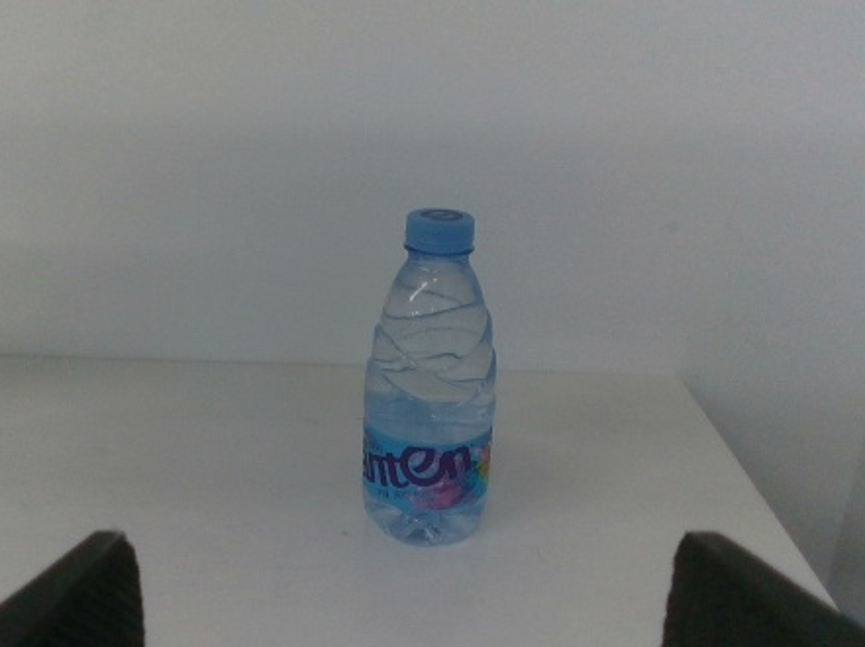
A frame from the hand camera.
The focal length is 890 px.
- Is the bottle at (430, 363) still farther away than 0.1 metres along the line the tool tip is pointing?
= yes
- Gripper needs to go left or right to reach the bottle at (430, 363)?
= right
